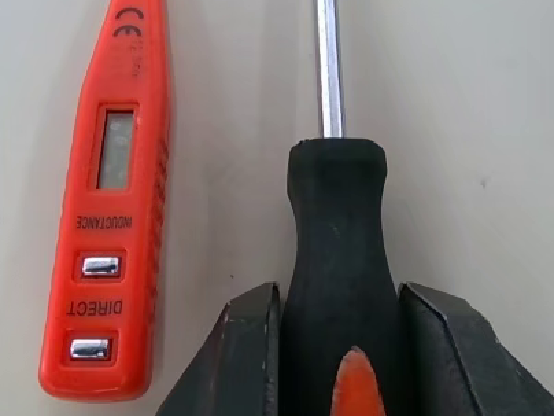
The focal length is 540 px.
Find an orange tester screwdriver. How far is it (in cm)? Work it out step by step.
Position in the image: (96, 354)
Endpoints: (69, 168), (164, 176)
Size in the image = sqrt((164 - 69)^2 + (176 - 168)^2) = 95 px
True size ≈ 1.6 cm
Distance from the camera = focal length * true size / size in the image = 540 * 1.6 / 95 = 9.1 cm
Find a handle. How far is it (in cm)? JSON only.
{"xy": [340, 308], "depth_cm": 8.3}
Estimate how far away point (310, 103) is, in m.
0.112
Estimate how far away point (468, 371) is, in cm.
6.8
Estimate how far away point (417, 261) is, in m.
0.107
